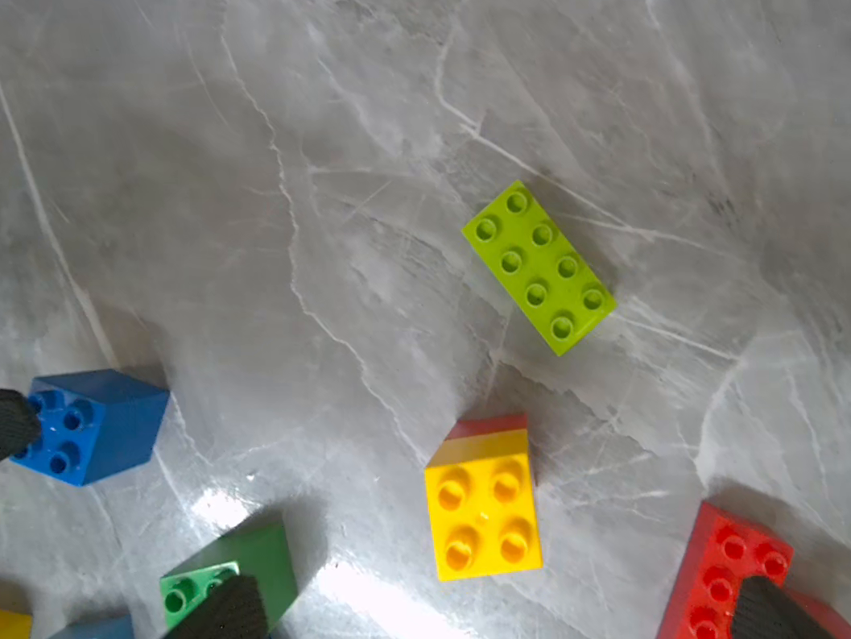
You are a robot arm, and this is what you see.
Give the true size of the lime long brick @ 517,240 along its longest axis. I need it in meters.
Maybe 0.062 metres.

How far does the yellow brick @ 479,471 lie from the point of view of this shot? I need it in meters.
I'd estimate 0.161 metres.

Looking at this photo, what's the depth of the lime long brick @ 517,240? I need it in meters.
Roughly 0.221 metres.

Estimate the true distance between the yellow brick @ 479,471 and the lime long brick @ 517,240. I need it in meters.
Estimated: 0.092 metres.

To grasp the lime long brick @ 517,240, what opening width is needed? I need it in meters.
My estimate is 0.031 metres.

